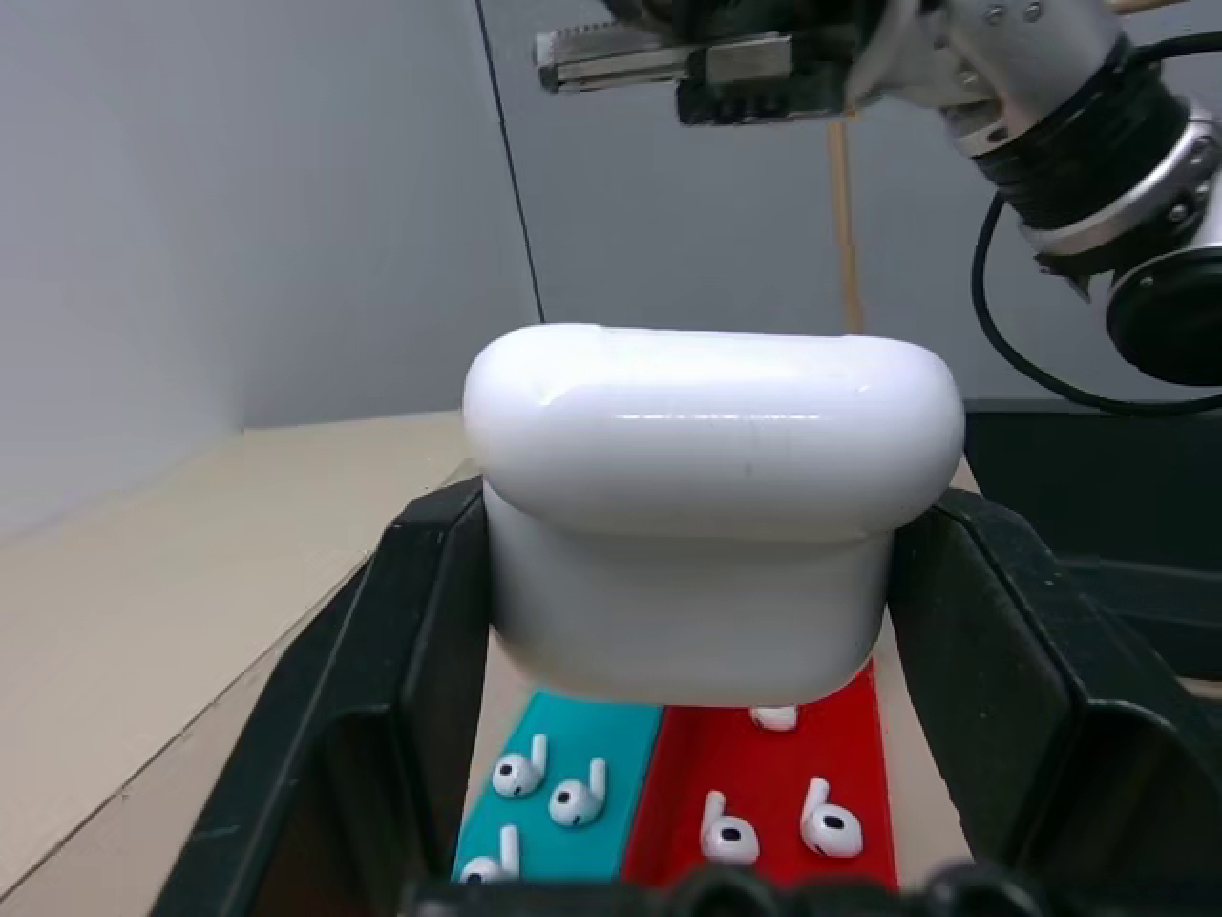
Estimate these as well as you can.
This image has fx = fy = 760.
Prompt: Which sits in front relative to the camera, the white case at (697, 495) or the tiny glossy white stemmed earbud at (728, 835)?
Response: white case

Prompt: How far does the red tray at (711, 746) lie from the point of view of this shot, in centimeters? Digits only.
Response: 27.2

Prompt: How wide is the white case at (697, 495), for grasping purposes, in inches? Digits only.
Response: 1.7

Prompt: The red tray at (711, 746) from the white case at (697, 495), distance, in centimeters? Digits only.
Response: 22.6

